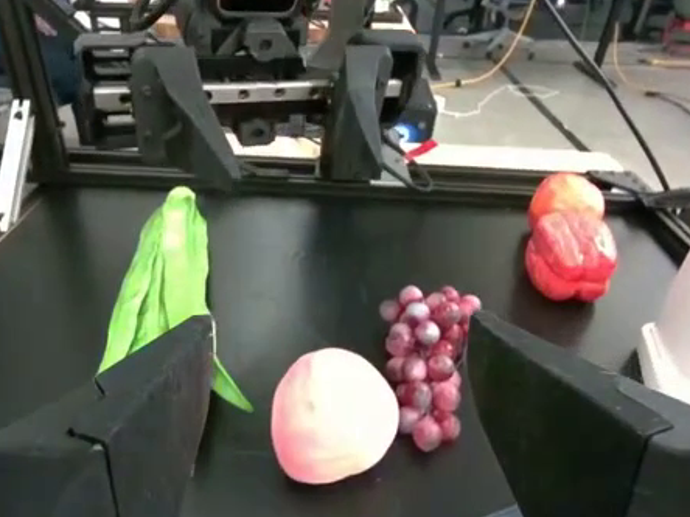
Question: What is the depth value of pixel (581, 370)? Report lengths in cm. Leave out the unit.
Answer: 8.0

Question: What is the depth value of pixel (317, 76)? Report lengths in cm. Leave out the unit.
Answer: 27.8

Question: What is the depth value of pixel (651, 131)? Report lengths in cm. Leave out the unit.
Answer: 311.5

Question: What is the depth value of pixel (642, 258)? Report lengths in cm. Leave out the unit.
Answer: 54.7

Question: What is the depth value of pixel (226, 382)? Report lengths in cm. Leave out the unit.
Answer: 34.1

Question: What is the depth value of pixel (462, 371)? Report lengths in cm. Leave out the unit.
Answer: 39.4

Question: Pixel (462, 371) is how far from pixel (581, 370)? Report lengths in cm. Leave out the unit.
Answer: 32.6

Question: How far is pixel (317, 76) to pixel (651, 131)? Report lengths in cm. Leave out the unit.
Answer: 343.5

